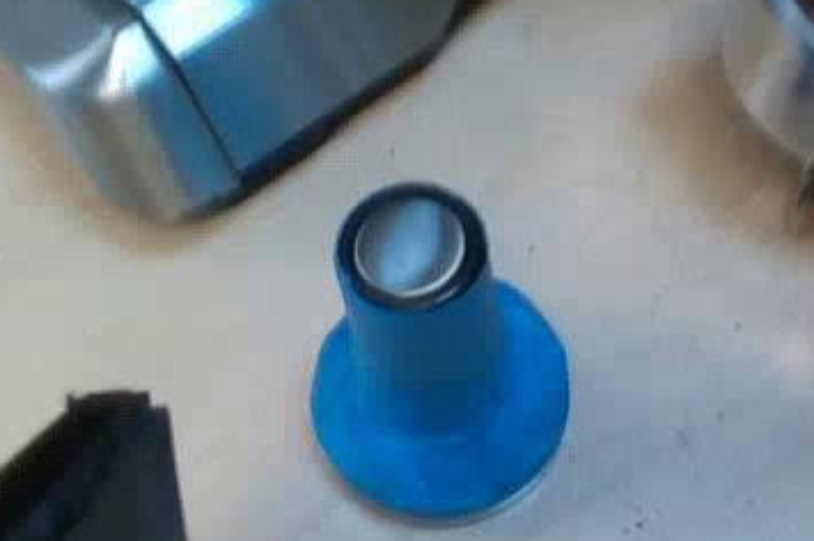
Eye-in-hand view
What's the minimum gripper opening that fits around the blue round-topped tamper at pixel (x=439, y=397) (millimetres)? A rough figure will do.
I'd say 48 mm.
